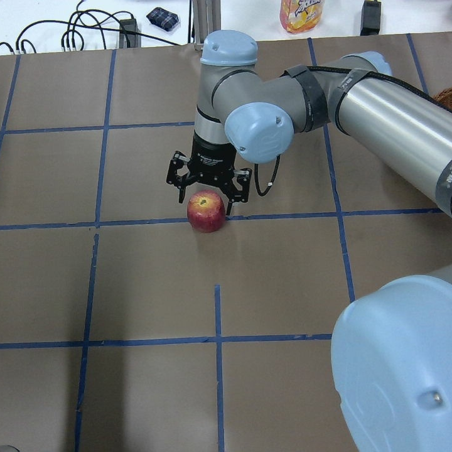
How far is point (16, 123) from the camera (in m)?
1.010
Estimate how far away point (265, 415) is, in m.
0.728
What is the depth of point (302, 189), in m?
0.902
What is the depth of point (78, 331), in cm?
80.4
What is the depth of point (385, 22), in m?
1.175
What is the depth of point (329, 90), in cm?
54.2
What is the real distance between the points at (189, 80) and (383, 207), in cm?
52.5
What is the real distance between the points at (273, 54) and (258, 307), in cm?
61.3
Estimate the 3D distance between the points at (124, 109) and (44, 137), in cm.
19.2
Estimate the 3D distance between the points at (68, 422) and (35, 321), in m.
0.190
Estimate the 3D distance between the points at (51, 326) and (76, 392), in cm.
12.8
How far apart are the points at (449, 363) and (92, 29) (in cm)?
126.3
